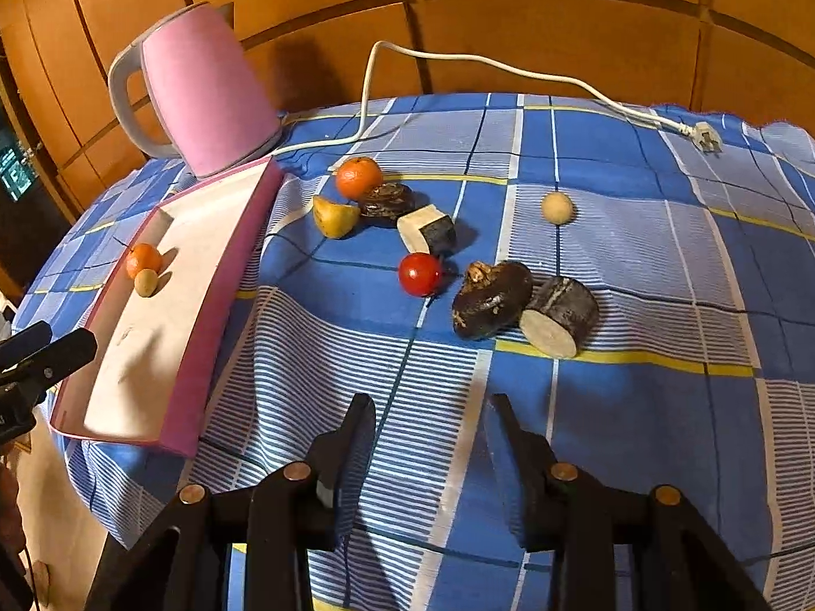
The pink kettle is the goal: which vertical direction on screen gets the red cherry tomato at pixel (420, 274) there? up
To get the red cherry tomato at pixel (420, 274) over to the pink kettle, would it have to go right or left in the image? left
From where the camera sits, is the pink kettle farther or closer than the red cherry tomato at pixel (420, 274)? farther
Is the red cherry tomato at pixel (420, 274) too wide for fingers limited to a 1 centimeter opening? yes
